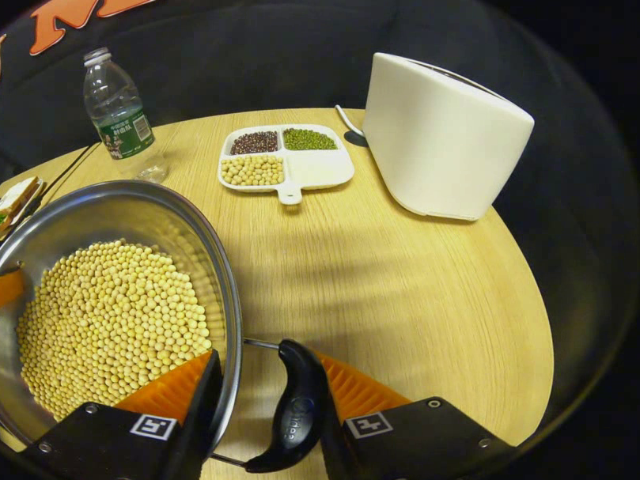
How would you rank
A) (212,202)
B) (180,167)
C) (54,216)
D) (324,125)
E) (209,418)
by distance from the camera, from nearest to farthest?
(209,418) < (54,216) < (212,202) < (180,167) < (324,125)

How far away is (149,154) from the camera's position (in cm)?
24.0

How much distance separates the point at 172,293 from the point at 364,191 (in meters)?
0.222

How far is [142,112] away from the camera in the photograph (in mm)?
202

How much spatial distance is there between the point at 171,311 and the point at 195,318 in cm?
2.2

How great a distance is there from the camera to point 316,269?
0.686ft

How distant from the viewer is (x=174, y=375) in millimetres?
91

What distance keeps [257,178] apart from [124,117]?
0.173 meters

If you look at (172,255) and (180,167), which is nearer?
(172,255)

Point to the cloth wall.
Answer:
(241, 42)

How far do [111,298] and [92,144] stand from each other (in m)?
0.568

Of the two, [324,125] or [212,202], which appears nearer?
[212,202]

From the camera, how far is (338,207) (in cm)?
25.7

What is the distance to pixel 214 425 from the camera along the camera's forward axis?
7.0 cm

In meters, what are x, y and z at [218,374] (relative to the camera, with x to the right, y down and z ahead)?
(-0.046, 0.076, 0.102)

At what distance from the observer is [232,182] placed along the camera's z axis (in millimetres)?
251

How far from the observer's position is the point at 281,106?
492mm

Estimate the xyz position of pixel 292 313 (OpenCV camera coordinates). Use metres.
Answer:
(-0.019, 0.062, 0.183)
